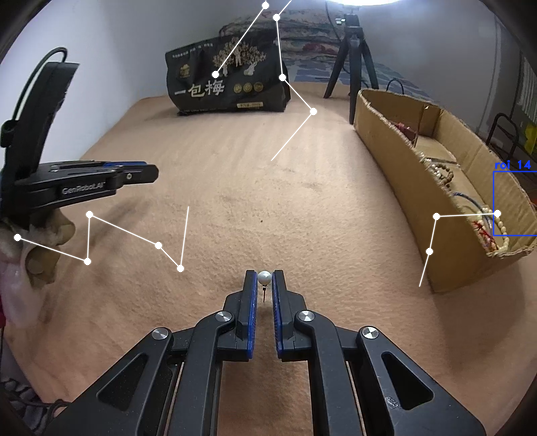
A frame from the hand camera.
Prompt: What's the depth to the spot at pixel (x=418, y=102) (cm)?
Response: 21.0 centimeters.

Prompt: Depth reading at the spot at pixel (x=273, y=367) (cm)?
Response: 10.4 centimeters.

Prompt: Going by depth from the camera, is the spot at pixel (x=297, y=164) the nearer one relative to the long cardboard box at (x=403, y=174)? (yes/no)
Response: No.

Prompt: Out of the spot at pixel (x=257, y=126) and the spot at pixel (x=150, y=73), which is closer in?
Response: The spot at pixel (x=257, y=126).

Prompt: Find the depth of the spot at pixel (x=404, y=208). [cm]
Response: 15.8 centimeters.

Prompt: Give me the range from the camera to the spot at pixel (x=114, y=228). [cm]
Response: 18.7 centimeters.

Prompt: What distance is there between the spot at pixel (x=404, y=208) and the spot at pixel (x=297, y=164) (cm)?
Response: 12.1 centimeters.

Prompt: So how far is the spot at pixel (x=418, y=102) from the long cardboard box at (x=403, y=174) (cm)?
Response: 19.7 centimeters.

